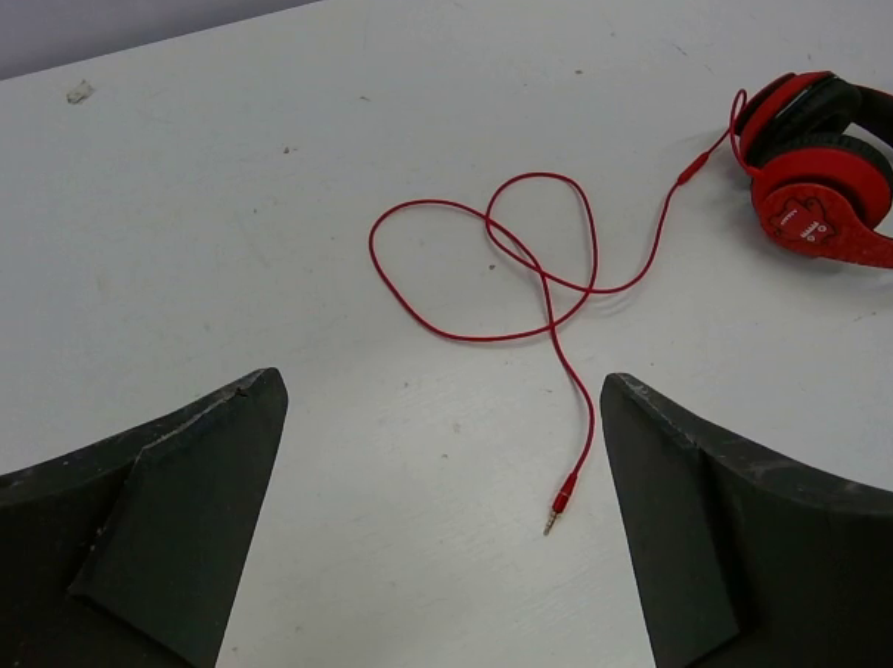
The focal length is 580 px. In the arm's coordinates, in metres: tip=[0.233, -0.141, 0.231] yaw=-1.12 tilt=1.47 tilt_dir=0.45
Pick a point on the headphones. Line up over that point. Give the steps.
Headphones: at (824, 185)
Going straight down, the gripper lands at: (444, 557)
Offset right in the picture ≈ 0.254 m
Offset up in the picture ≈ 0.226 m
Picture right, in the arm's axes = (cos(yaw), sin(yaw)) = (cos(-1.12), sin(-1.12)) = (0.436, -0.900)
Picture up, in the arm's axes = (-sin(yaw), cos(yaw)) = (0.900, 0.436)
Move = offset right × picture right + offset up × picture up = 0.254 × (0.436, -0.900) + 0.226 × (0.900, 0.436) = (0.314, -0.130) m
Target = tip + move = (0.233, -0.141) + (0.314, -0.130) = (0.547, -0.271) m
Length of the move = √(0.314² + (-0.130)²) = 0.340 m
Lined up already (within 0.02 m)? 0.340 ≥ 0.02, so no
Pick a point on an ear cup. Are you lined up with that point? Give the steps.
Ear cup: at (842, 162)
Going straight down, the gripper lands at: (444, 557)
Offset right in the picture ≈ 0.260 m
Offset up in the picture ≈ 0.233 m
Picture right, in the arm's axes = (cos(yaw), sin(yaw)) = (cos(-1.12), sin(-1.12)) = (0.436, -0.900)
Picture up, in the arm's axes = (-sin(yaw), cos(yaw)) = (0.900, 0.436)
Move = offset right × picture right + offset up × picture up = 0.260 × (0.436, -0.900) + 0.233 × (0.900, 0.436) = (0.323, -0.132) m
Target = tip + move = (0.233, -0.141) + (0.323, -0.132) = (0.556, -0.273) m
Length of the move = √(0.323² + (-0.132)²) = 0.349 m
Lined up (within 0.02 m)? 0.349 ≥ 0.02, so no
